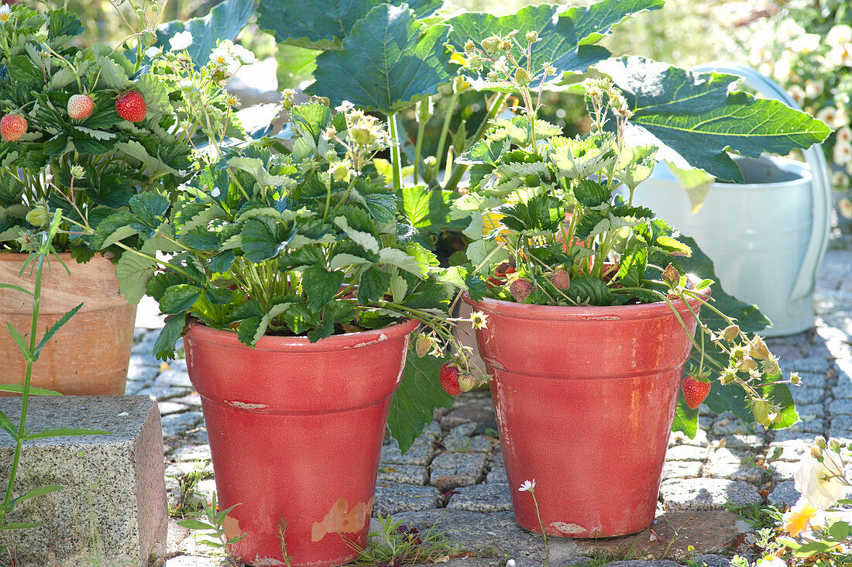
<question>Is the light blue watering can more remote from the camera than the strawberry plant located at <593, 225>?</question>
<answer>Yep.</answer>
<question>Give me the direct distance from the red terracotta pot located at <585, 407> to the rim of red pot located at <581, 310>. Answer in a sentence.</question>
<answer>The vector from the red terracotta pot located at <585, 407> to the rim of red pot located at <581, 310> has a length of 3.6 inches.</answer>
<question>Tell me the distance between the light blue watering can located at <759, 222> and the strawberry plant located at <593, 225>. Answer in a sentence.</question>
<answer>The segment joining the light blue watering can located at <759, 222> and the strawberry plant located at <593, 225> has a length of 26.3 inches.</answer>
<question>Depth estimate for the rim of red pot located at <581, 310>, please. Answer in a sentence.</question>
<answer>The distance between the lens and the rim of red pot located at <581, 310> is 40.9 inches.</answer>
<question>How far does the camera sit from the red terracotta pot located at <585, 407>? Answer in a sentence.</question>
<answer>The depth of the red terracotta pot located at <585, 407> is 42.0 inches.</answer>
<question>In this picture, how far from the camera is pixel <29, 65>? Answer in a sentence.</question>
<answer>The depth at pixel <29, 65> is 42.2 inches.</answer>
